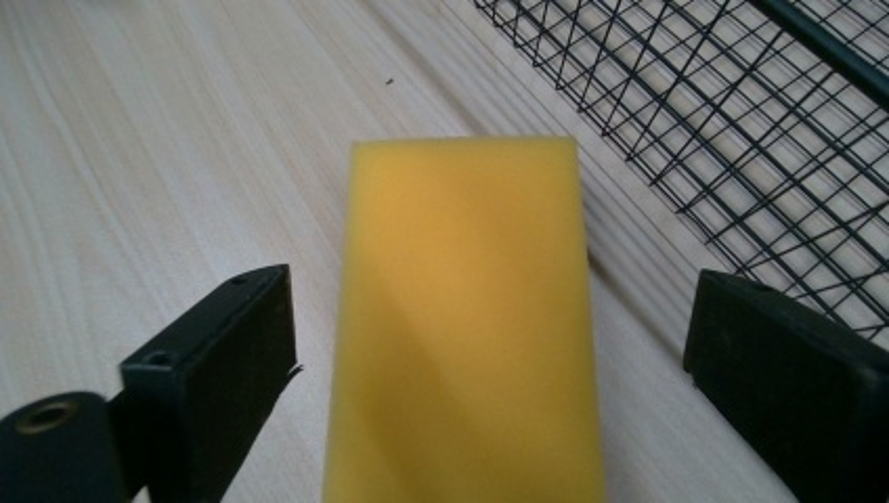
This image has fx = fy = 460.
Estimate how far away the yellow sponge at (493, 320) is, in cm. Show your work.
Actual size ≈ 6.8 cm
Endpoints: (340, 320), (590, 320)
Size in the image = 590 - 340 = 250 px
Distance from the camera = focal length · actual size / size in the image = 460 · 6.8 / 250 = 12.5 cm
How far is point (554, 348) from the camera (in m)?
0.12
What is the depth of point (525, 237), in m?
0.13
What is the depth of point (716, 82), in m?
0.18
